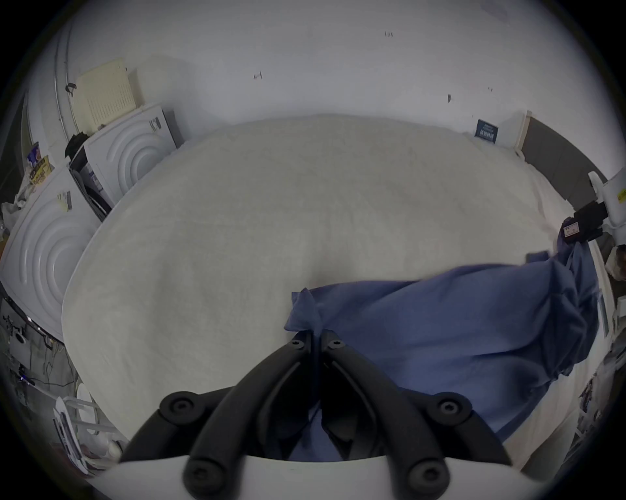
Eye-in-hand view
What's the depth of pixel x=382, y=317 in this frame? 0.154 metres
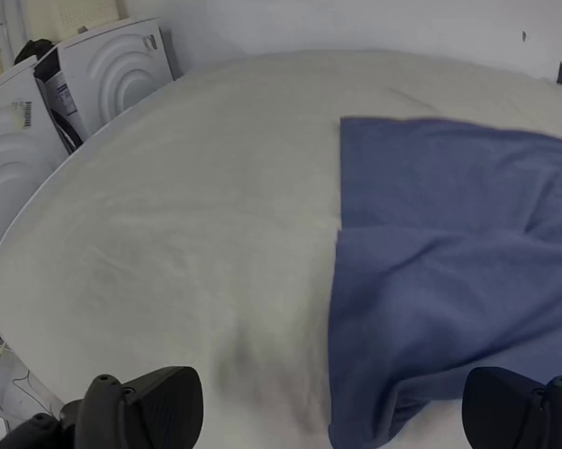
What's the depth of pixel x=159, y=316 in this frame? 0.187 metres
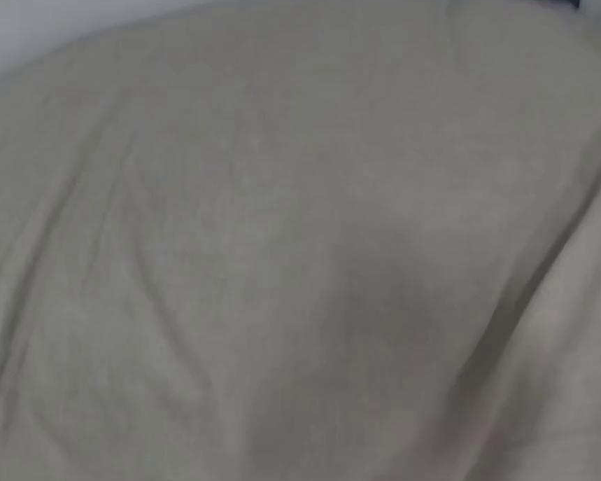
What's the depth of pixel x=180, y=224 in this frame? 0.269 metres
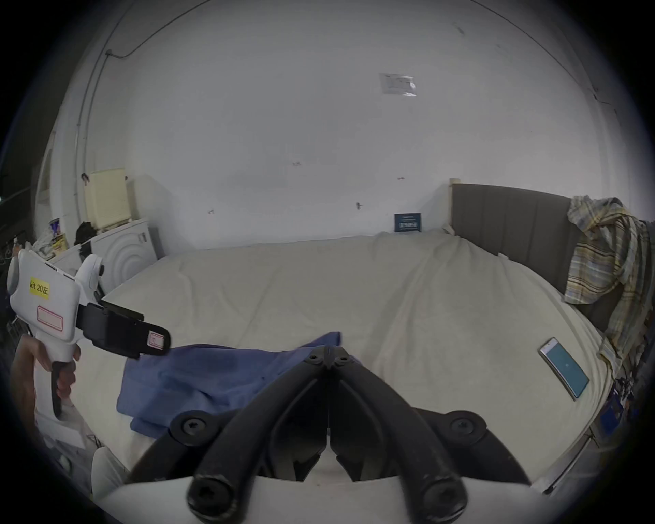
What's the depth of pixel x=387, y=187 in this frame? 1.056 metres
